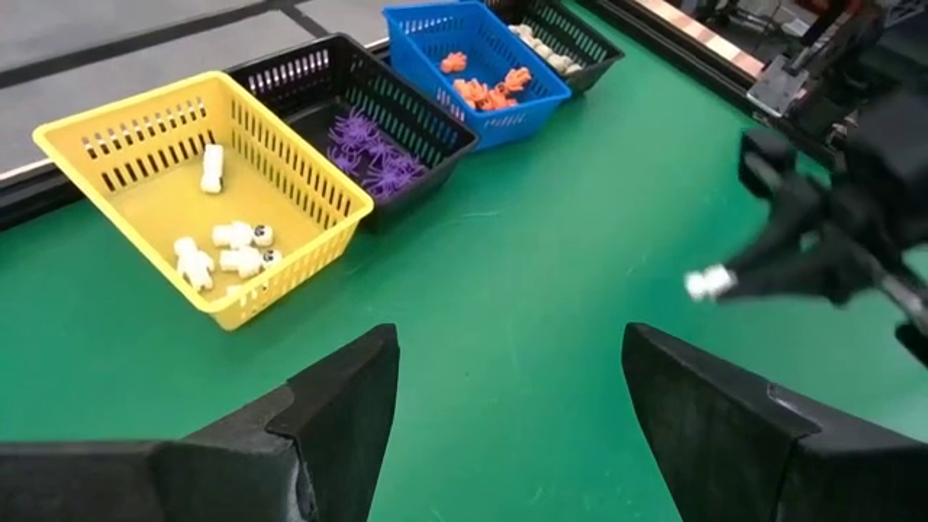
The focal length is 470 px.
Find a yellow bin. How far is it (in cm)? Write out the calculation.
Pixel: (123, 147)
Opposite edges: (129, 98), (308, 278)
Apparent size = sqrt((308 - 129)**2 + (278 - 98)**2) = 254 px
Physical size ~ 14.5 cm
Depth = focal length * physical size / apparent size = 470 * 14.5 / 254 = 26.8 cm
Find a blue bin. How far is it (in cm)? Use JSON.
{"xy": [437, 29], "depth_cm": 44.6}
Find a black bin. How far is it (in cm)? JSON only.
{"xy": [321, 81], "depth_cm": 37.8}
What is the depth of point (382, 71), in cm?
36.5
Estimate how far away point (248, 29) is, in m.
1.654
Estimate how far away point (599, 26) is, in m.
0.647
